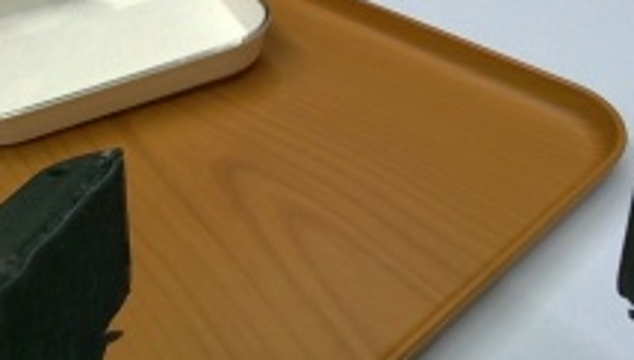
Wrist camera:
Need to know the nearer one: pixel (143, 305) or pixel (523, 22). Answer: pixel (143, 305)
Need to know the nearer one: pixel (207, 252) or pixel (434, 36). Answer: pixel (207, 252)
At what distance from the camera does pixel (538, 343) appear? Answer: 19.2cm
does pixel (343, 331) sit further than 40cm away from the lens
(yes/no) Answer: no
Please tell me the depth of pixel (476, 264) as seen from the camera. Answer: 20.9cm
